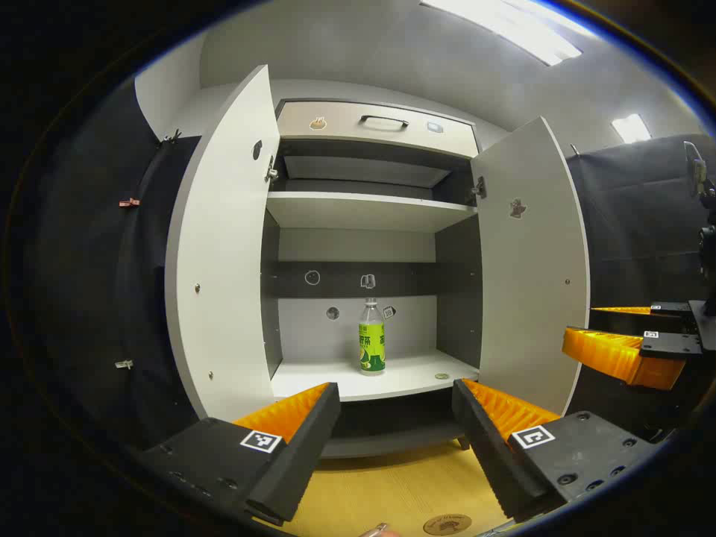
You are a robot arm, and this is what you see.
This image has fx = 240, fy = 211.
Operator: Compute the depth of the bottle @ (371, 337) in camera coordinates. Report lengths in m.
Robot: 0.554 m
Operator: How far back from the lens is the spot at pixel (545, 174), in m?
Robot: 0.285 m
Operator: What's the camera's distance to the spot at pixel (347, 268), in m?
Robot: 0.723 m
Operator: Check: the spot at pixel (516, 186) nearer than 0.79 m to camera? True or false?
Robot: True
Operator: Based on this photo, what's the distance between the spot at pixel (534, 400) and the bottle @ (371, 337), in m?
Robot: 0.401 m
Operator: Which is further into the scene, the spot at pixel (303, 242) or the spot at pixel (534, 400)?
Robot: The spot at pixel (303, 242)
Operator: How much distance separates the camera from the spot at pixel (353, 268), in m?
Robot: 0.725 m
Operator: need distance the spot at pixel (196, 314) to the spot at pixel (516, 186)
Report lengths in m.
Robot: 0.544 m
